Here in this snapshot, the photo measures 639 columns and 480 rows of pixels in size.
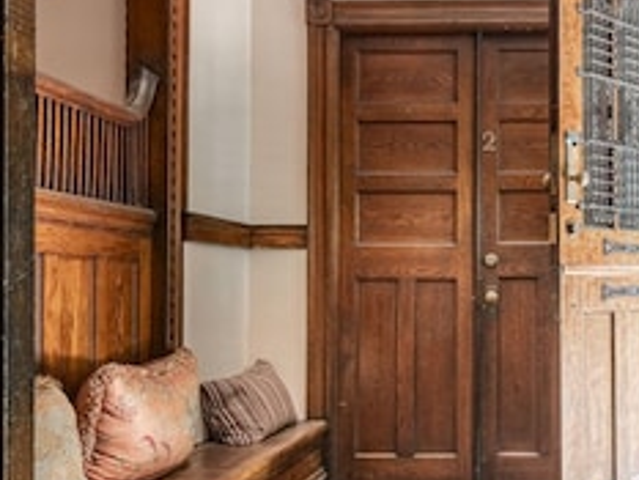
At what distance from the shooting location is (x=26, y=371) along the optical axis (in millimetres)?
1673

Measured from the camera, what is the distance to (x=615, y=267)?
294cm

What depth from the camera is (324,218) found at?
3968 mm

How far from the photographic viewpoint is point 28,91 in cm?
173

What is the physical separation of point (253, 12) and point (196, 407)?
1.86 meters

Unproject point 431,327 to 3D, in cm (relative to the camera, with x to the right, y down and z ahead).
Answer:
(50, 39, 389)

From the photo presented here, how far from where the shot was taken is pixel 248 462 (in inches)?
117

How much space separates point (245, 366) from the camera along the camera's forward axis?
12.9ft

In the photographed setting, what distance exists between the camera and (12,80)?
1.68 meters

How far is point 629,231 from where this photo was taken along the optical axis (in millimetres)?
3000

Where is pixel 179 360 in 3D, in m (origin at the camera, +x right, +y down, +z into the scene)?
(-0.45, 0.41, 3.12)

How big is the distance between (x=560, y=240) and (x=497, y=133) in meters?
1.21

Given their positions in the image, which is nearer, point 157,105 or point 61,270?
point 61,270

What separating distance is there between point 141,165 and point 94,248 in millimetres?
480

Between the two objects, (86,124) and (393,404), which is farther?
(393,404)

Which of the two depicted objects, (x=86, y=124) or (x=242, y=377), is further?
(x=242, y=377)

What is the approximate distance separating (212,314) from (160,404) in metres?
0.94

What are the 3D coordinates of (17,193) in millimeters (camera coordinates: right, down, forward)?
(-501, -73, 1679)

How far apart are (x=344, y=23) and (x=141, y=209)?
135 centimetres

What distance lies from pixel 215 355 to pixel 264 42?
140 cm

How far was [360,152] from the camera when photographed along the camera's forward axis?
4.03 metres
